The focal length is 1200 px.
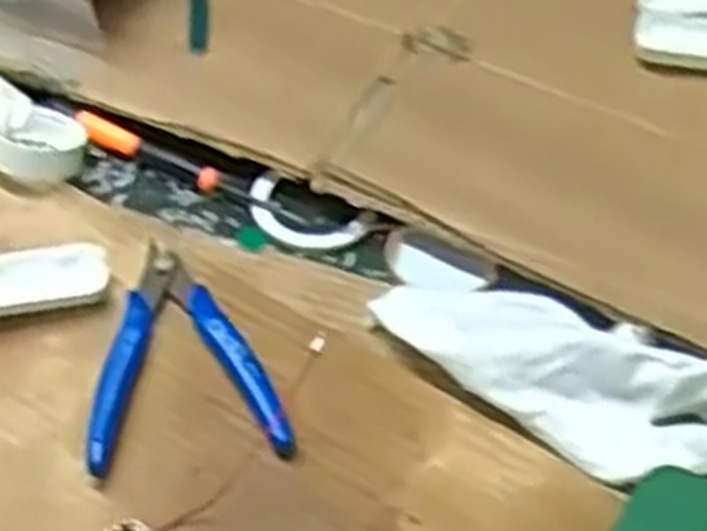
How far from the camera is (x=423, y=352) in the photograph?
0.49 metres

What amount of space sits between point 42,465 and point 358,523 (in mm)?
128

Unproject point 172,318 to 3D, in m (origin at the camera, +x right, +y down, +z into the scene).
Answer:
(-0.077, 0.022, 0.502)

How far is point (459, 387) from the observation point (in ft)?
1.57

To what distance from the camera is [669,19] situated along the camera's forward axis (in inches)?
24.86

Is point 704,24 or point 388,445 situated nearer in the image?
point 388,445

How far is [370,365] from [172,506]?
10.1 cm

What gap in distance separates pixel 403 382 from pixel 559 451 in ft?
0.22

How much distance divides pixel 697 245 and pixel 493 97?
4.87 inches

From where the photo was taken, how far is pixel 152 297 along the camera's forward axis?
0.51 metres

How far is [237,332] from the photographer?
501mm

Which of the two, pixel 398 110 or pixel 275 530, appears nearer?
pixel 275 530

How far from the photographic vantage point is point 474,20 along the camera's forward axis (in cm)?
64.0

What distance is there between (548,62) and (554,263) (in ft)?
0.45

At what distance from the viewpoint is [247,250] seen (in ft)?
1.79

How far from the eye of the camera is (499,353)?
0.48 meters

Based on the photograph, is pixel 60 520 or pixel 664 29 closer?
pixel 60 520

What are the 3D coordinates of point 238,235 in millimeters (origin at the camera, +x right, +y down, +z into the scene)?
(-53, -13, 550)

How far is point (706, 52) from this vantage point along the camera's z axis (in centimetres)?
62.3

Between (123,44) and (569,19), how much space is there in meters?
0.23

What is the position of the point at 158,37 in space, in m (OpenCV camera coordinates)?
(-0.099, -0.114, 0.617)
